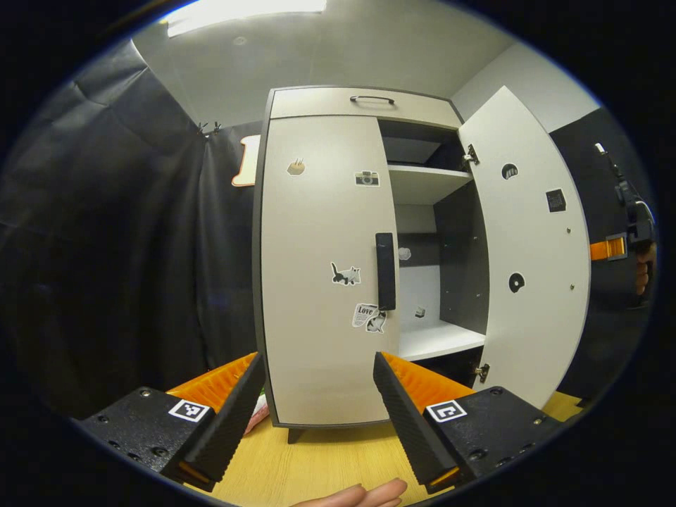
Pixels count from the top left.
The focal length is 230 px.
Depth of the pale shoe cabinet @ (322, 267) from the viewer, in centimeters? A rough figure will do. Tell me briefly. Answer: The pale shoe cabinet @ (322, 267) lies at roughly 39 cm from the camera.
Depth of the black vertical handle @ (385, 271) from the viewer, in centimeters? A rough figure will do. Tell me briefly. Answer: The black vertical handle @ (385, 271) lies at roughly 36 cm from the camera.
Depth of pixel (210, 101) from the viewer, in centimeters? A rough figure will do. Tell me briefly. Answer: Pixel (210, 101) lies at roughly 129 cm from the camera.
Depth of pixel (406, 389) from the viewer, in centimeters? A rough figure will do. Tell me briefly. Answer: Pixel (406, 389) lies at roughly 9 cm from the camera.
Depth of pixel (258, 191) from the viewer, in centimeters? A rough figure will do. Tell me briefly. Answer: Pixel (258, 191) lies at roughly 39 cm from the camera.
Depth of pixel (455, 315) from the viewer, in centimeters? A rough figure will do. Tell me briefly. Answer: Pixel (455, 315) lies at roughly 59 cm from the camera.
